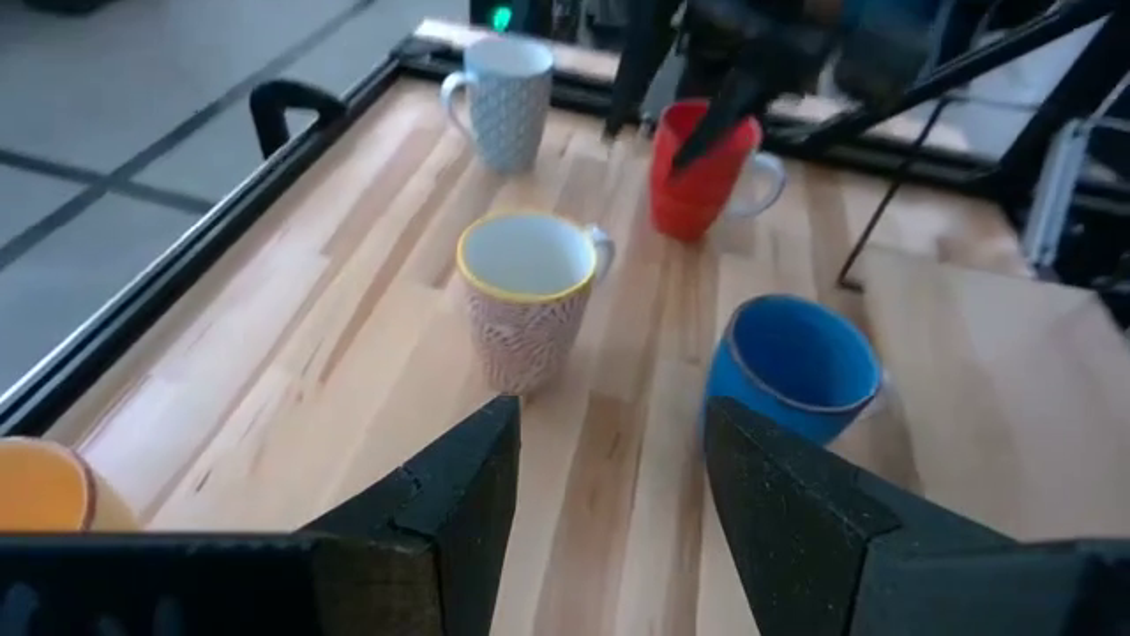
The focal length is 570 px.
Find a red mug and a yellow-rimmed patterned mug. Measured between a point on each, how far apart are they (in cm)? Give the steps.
Red mug: at (693, 193), depth ~ 49.3 cm
Yellow-rimmed patterned mug: at (535, 258), depth ~ 38.1 cm
Difference in the image plane ~ 14.6 cm
Depth difference = 49.3 - 38.1 = 11.2 cm
Straight-line distance = sqrt(difference in the image plane**2 + depth difference**2) = sqrt(14.6**2 + 11.2**2) = 18.4 cm
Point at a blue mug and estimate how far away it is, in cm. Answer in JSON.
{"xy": [795, 368], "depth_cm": 37.2}
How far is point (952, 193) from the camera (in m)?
0.660
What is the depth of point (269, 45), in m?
2.591
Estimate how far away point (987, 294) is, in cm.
46.8
